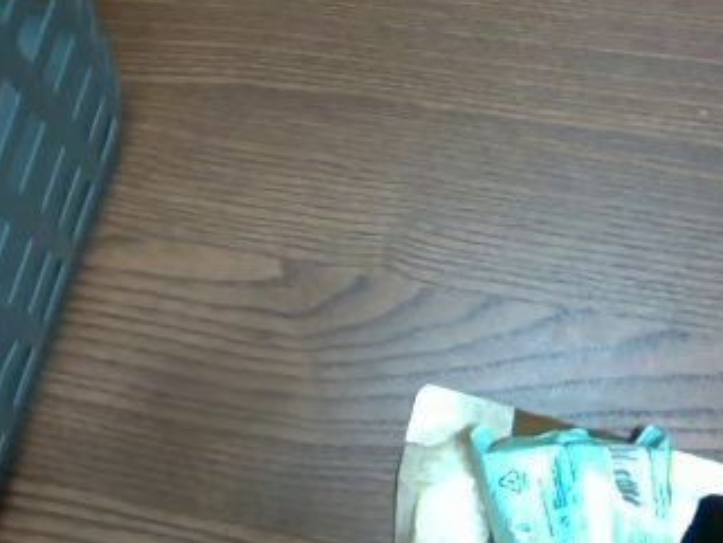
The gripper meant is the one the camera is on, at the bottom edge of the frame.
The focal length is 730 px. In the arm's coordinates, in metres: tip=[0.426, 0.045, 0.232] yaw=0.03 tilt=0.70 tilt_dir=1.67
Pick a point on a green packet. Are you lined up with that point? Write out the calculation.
Green packet: at (578, 488)
Going straight down, the gripper lands at: (332, 482)
Gap right in the image ≈ 0.097 m
Gap up in the image ≈ -0.001 m
Image right, in the arm's axes = (cos(yaw), sin(yaw)) = (cos(0.03), sin(0.03)) = (1.000, 0.030)
Image up, in the arm's axes = (-sin(yaw), cos(yaw)) = (-0.030, 1.000)
Move = gap right × image right + gap up × image up = 0.097 × (1.000, 0.030) + (-0.001) × (-0.030, 1.000) = (0.097, 0.002) m
New position = tip + move = (0.426, 0.045) + (0.097, 0.002) = (0.523, 0.047) m
Length of the move = √(0.097² + 0.002²) = 0.097 m
Lined up (within 0.02 m)? 0.097 ≥ 0.02, so no
